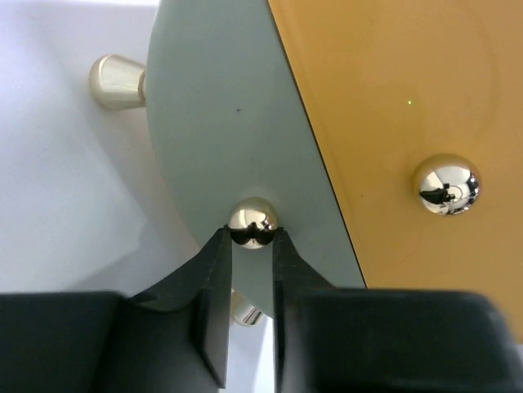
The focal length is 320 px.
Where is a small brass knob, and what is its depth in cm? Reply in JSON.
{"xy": [445, 178], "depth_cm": 10.9}
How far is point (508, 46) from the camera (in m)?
0.092
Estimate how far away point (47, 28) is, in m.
0.137
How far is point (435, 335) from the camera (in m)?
0.031
